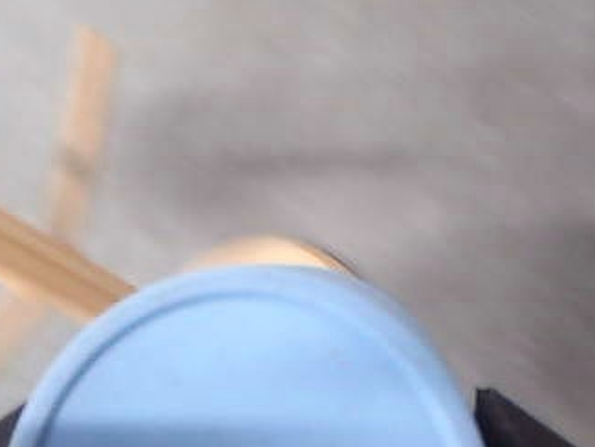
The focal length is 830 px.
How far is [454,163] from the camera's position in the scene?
421 millimetres

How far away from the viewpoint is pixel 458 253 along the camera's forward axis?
396mm

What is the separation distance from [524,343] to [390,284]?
76 mm

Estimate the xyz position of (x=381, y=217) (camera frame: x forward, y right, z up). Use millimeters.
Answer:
(432, 44, 3)

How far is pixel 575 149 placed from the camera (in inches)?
15.14

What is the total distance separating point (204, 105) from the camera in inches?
22.22

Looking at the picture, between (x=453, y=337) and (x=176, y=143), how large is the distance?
26.2 centimetres

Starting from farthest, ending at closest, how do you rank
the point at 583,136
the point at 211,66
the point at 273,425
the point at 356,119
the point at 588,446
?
1. the point at 211,66
2. the point at 356,119
3. the point at 583,136
4. the point at 588,446
5. the point at 273,425

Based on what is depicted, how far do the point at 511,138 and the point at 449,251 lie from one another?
64 millimetres

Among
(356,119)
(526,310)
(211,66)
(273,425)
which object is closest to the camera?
(273,425)

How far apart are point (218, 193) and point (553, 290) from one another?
0.745ft

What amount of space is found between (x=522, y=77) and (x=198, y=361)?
0.363 meters

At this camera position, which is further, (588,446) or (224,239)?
(224,239)

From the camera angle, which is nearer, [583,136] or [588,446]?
[588,446]

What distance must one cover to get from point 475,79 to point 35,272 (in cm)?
25.6

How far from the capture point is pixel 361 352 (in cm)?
9.1

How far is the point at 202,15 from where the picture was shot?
24.14 inches

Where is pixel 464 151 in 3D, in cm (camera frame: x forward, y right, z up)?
(42.1, 8.4, 3.6)

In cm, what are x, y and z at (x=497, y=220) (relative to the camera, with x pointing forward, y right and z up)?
(39.1, 9.3, 0.1)

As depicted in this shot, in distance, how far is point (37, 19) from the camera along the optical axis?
0.765m

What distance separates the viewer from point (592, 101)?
0.392m

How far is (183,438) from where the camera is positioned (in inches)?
3.57

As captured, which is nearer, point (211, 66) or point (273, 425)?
point (273, 425)
